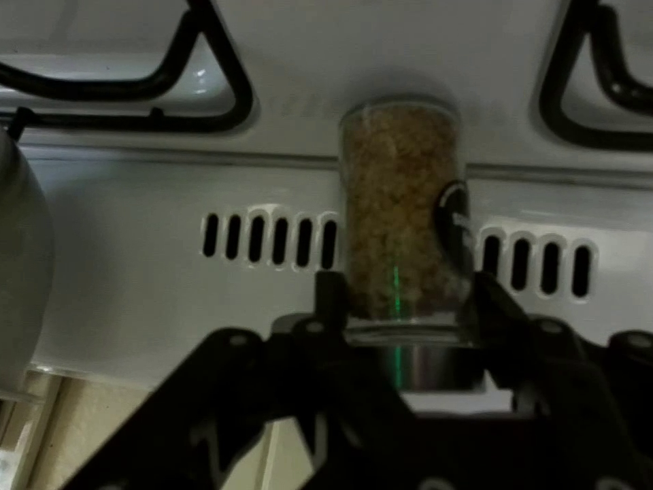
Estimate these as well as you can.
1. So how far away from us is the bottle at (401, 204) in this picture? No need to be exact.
16 cm
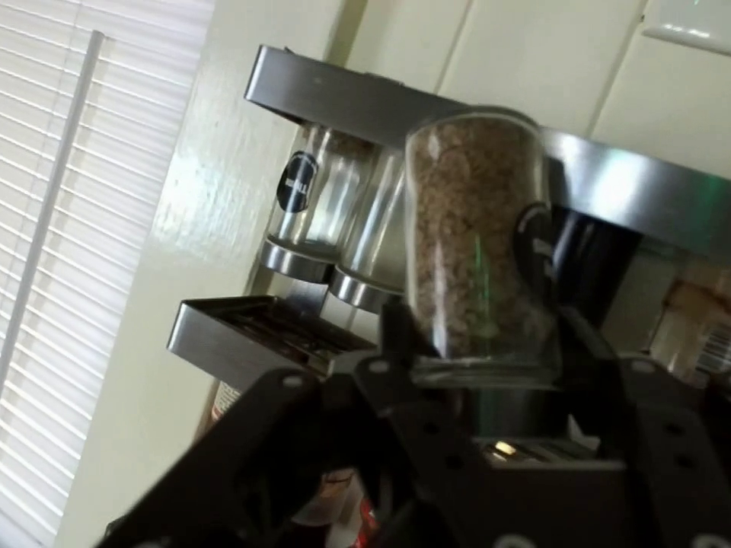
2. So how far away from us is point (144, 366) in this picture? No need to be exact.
37 cm
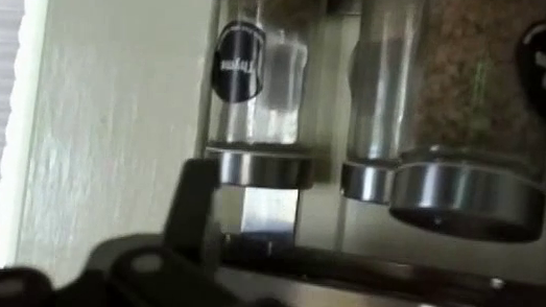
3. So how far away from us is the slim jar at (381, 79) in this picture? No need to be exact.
28 cm
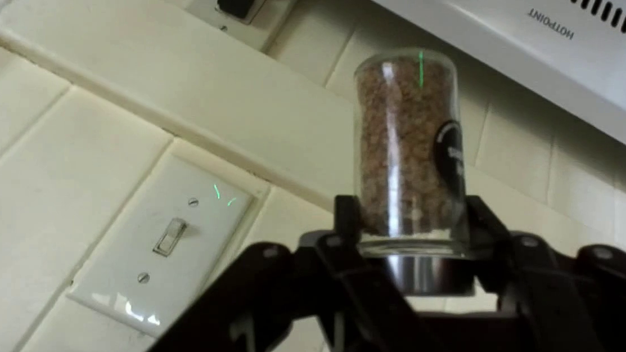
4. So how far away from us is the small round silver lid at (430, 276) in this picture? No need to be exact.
13 cm
